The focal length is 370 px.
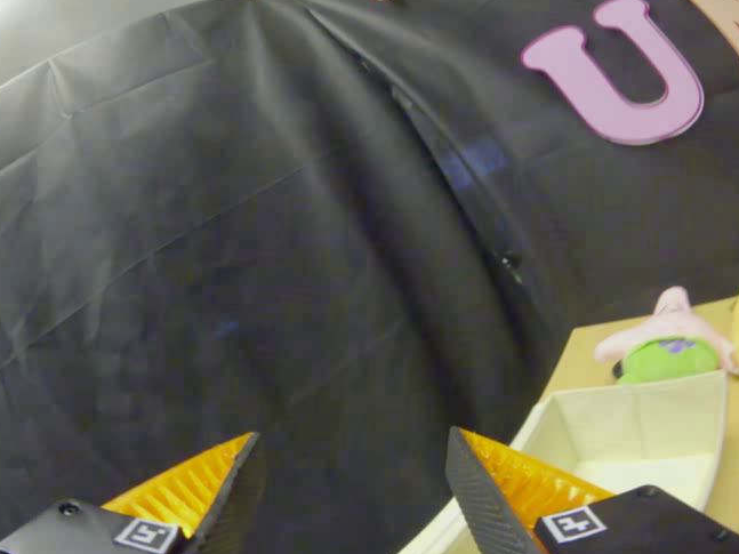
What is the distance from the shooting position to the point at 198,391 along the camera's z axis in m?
0.559

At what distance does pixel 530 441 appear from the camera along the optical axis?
0.329m

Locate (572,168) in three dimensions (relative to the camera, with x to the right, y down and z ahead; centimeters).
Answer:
(41.1, -25.4, 65.0)

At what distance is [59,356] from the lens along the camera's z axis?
0.476 m

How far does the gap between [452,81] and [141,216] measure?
71.9 centimetres

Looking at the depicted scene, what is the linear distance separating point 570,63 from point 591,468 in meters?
0.774

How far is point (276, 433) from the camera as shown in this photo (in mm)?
588

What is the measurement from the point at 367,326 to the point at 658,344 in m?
0.493

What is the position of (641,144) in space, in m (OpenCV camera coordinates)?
(0.511, -0.290, 0.524)

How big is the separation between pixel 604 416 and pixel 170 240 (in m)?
0.719

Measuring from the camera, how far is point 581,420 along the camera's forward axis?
0.353 m

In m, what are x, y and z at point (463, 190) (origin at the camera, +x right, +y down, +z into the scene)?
(0.215, -0.229, 0.823)

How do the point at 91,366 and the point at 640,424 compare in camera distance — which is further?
the point at 91,366

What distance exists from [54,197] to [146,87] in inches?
13.78

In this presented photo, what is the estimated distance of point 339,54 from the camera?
0.782m

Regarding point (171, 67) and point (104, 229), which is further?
point (171, 67)

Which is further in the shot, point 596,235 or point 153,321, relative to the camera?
point 596,235

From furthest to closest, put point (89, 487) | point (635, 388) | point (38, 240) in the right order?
point (38, 240)
point (89, 487)
point (635, 388)

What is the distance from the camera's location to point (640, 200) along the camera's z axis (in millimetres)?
579

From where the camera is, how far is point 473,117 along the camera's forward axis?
2.406ft

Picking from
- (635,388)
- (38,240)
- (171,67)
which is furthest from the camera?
(171,67)

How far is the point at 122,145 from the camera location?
0.594 m

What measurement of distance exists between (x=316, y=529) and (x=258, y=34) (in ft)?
4.324
